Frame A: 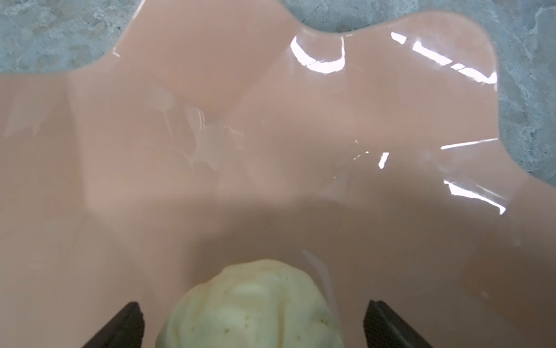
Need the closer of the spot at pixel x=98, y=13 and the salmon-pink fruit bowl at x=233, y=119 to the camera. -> That's the salmon-pink fruit bowl at x=233, y=119.
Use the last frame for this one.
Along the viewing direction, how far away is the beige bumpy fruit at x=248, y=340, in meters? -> 0.075 m or so.
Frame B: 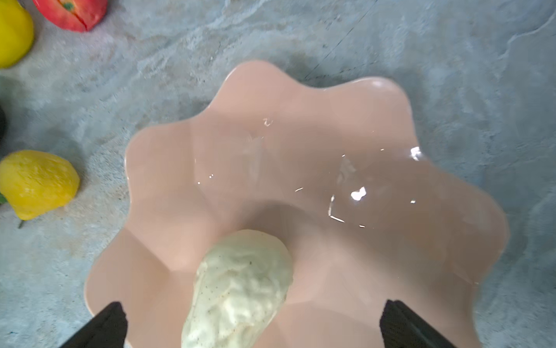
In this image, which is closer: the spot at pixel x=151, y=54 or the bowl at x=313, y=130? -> The bowl at x=313, y=130 is closer to the camera.
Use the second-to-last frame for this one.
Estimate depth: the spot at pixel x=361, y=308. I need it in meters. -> 0.133 m or so.
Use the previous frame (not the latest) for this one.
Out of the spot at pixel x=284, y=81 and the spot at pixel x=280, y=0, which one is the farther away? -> Probably the spot at pixel x=280, y=0.
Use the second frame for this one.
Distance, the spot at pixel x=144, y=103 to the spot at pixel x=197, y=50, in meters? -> Roughly 0.076 m.
